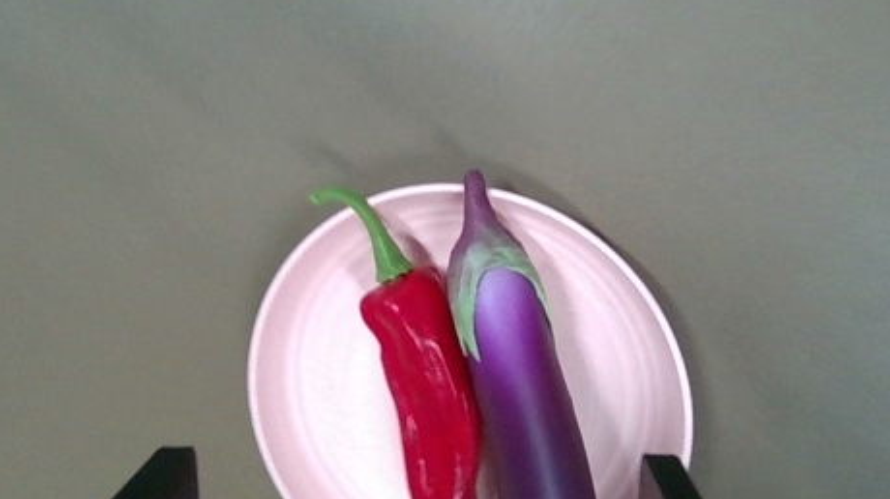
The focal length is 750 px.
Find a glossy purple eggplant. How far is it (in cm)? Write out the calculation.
Location: (534, 457)
Edge pixels: (486, 429), (574, 414)
Span in pixels = √((574 - 486)² + (429 - 414)²) = 89 px
Physical span ≈ 3.5 cm
Distance = focal length · physical span / span in pixels = 750 · 3.5 / 89 = 29.5 cm
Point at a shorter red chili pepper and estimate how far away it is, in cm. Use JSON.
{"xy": [428, 407], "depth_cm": 31.7}
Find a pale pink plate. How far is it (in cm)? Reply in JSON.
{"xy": [316, 418], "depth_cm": 36.3}
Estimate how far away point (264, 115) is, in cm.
35.7
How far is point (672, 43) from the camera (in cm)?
30.6
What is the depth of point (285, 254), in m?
0.37
